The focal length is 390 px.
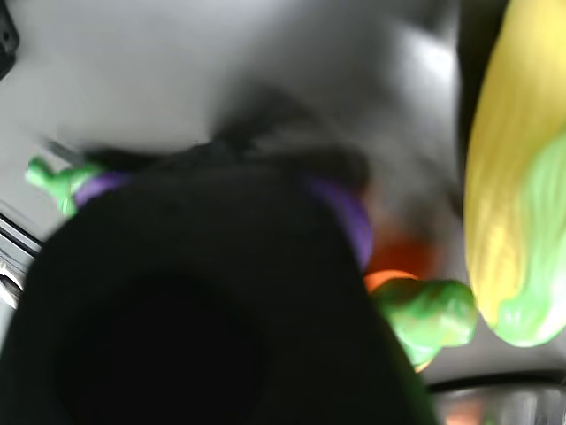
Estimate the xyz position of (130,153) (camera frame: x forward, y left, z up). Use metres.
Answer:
(0.133, 0.053, 0.023)

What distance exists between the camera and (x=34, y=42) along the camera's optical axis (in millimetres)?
98

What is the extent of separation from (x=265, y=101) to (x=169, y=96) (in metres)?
0.03

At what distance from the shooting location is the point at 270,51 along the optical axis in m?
0.09

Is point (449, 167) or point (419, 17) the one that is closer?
point (419, 17)

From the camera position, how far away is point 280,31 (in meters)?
0.09

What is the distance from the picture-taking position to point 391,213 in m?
0.13

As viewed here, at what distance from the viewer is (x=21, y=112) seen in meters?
0.13

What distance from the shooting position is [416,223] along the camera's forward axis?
0.414 ft

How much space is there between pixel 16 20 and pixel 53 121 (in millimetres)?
49

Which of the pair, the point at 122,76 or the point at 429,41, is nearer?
the point at 429,41

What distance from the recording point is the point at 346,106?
0.10 metres

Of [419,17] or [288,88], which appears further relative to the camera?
[288,88]

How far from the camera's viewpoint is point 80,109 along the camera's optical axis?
12.0cm

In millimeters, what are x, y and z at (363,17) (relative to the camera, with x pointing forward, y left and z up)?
(77, -21, 46)

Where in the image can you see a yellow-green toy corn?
(513, 177)

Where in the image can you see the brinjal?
(342, 211)

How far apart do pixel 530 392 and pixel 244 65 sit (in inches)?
11.78

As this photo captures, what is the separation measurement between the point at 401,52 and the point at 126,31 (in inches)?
2.97
